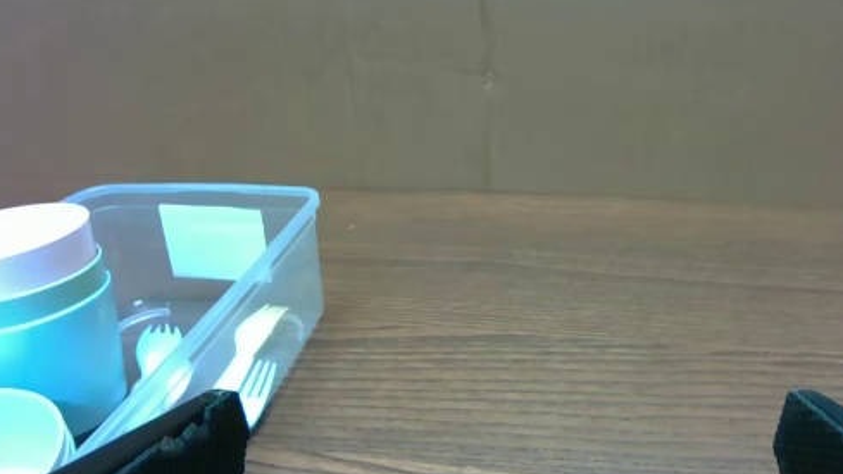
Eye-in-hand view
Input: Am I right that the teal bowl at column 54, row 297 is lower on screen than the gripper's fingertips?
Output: no
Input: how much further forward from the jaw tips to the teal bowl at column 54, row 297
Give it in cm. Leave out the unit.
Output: 16.9
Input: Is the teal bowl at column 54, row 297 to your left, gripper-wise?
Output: yes
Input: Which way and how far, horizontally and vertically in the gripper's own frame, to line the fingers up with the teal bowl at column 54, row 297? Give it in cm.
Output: left by 23.2 / down by 8.4
